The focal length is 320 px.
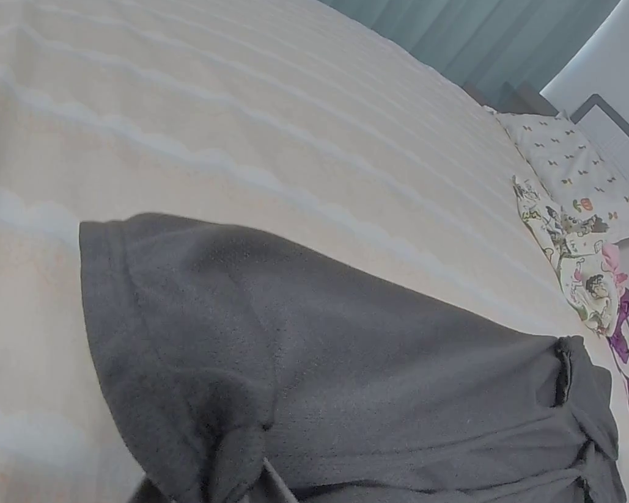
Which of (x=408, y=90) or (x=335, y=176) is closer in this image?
(x=335, y=176)

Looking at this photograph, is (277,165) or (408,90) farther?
(408,90)

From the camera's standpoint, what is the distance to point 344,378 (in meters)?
0.136

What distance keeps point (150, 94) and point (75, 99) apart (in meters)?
0.050

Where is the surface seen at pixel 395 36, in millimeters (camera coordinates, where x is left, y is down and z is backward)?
(-423, -967, -1356)

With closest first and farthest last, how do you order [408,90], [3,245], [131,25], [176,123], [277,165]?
[3,245] < [176,123] < [277,165] < [131,25] < [408,90]

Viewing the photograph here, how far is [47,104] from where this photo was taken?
12.6cm

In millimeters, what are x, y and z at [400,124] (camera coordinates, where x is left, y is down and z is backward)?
(-116, -161, -411)

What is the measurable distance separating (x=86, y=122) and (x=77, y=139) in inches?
0.64

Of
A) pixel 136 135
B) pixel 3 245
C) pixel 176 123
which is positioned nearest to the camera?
pixel 3 245

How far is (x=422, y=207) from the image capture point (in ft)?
0.950

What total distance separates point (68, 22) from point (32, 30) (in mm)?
38

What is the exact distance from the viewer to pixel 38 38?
15.3 cm

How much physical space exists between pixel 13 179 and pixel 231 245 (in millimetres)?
102

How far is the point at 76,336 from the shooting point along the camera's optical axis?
0.082m

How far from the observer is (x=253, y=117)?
22.3cm

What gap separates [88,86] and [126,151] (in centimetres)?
6.7

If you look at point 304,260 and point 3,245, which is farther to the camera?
point 304,260

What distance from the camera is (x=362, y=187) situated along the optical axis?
0.246 metres

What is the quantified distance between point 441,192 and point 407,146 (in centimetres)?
6.8

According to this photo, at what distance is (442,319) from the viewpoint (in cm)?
19.4

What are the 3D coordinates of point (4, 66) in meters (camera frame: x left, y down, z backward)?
(0.181, -0.128, -0.121)

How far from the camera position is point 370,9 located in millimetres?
1249
